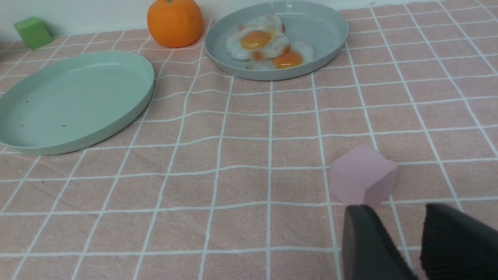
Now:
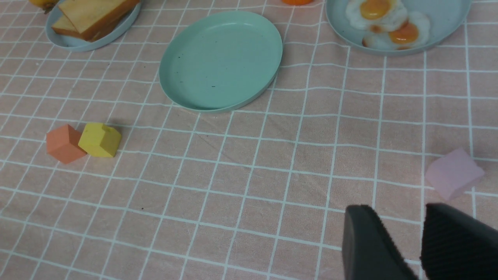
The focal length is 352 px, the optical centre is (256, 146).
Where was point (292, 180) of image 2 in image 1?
[158, 221]
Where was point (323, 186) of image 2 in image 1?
[201, 221]
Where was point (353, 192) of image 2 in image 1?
[241, 223]
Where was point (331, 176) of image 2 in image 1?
[213, 208]
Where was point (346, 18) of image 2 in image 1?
[227, 52]
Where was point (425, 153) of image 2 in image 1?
[325, 165]
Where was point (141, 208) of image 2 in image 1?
out of view
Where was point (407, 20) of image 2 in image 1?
[288, 46]
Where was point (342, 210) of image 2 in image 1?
[227, 250]
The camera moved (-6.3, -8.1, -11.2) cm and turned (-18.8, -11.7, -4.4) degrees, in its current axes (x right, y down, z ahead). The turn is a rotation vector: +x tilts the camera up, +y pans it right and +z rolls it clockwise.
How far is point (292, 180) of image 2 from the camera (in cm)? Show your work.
In image 1: (158, 221)
Lens distortion: small
Without the rotation = (158, 221) rotated by (18.8, 11.7, 4.4) degrees = (233, 99)
Shift in y = 99 - 180 = -81 px
Pixels from centre = 99 - 146 = -47 px
Depth = (focal length * move down - pixels from centre * move ahead) / shift = (352 * (-8.1) - (-47) * (-11.2)) / (-81) = (-2851.2 - 526.4) / (-81) = -3377.6 / (-81) = 41.7 cm
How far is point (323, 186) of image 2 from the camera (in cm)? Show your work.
In image 1: (201, 221)
Lens distortion: small
Without the rotation = (201, 221) rotated by (18.8, 11.7, 4.4) degrees = (273, 102)
Shift in y = 102 - 186 = -84 px
Pixels from centre = 102 - 146 = -44 px
Depth = (focal length * move down - pixels from centre * move ahead) / shift = (352 * (-8.1) - (-44) * (-11.2)) / (-84) = (-2851.2 - 492.8) / (-84) = -3344 / (-84) = 39.8 cm
